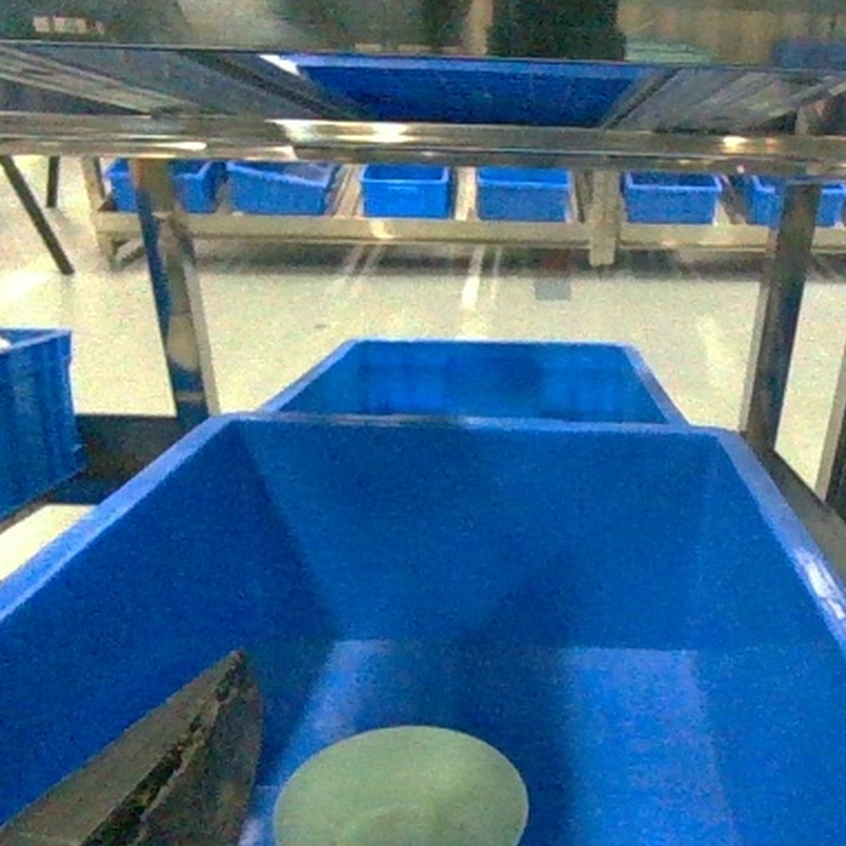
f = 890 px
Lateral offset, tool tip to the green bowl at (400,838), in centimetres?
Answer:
left 8.8
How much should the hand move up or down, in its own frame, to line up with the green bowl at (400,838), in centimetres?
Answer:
down 32.2
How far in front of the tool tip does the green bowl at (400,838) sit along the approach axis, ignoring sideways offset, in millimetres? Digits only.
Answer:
231
